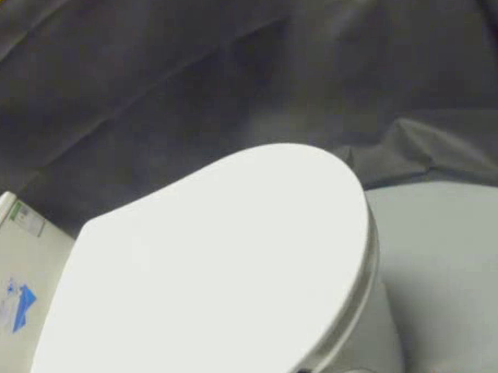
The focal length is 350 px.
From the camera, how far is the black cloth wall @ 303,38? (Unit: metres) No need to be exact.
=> 0.84 m
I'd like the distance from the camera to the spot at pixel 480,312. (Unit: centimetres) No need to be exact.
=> 52 cm
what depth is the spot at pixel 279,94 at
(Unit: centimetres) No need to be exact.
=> 94 cm
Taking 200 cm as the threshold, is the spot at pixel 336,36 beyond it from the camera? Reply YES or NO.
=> NO
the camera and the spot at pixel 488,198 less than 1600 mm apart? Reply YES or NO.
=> YES
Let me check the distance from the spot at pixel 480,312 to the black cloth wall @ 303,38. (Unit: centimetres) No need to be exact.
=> 84 cm
